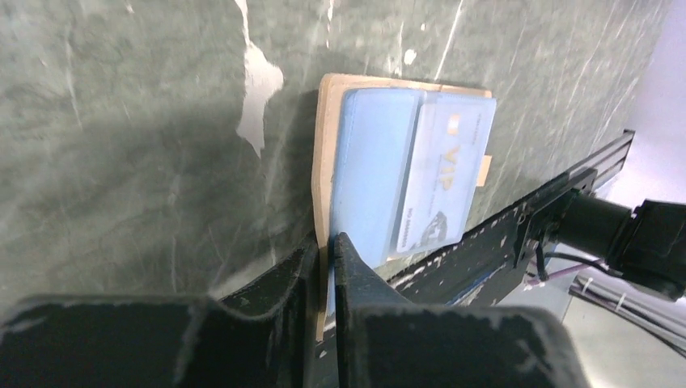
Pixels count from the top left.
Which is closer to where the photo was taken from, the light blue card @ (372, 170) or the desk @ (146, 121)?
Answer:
the desk
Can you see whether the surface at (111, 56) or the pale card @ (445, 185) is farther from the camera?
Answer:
the pale card @ (445, 185)
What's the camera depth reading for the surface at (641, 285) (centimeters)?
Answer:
32.3 cm
